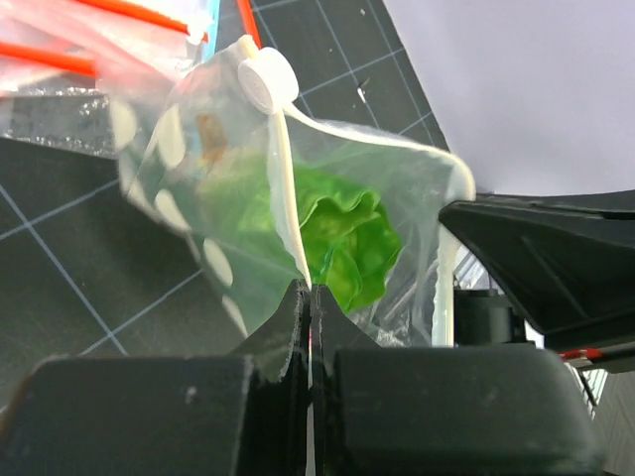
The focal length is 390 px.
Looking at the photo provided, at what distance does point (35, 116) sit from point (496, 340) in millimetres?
487

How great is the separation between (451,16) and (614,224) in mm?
544

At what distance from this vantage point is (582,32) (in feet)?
1.630

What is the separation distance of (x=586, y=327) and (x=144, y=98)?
37.2 cm

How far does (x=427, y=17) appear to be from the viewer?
1.997 feet

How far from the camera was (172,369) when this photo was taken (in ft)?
0.108

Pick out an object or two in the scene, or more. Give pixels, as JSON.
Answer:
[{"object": "zipper", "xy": [288, 188]}]

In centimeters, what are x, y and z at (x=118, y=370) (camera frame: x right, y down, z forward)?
(-1.7, 1.1, 3.3)

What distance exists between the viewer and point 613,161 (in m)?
0.546

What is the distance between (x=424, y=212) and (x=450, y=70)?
0.529m

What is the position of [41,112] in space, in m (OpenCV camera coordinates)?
(-0.223, -0.103, 0.310)

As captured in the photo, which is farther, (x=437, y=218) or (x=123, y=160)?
(x=123, y=160)

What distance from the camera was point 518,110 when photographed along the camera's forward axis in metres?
0.594

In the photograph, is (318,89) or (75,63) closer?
(75,63)

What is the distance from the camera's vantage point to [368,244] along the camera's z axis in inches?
8.04

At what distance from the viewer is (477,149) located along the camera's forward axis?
665 mm

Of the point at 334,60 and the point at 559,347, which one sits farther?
the point at 334,60

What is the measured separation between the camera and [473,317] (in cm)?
44.0
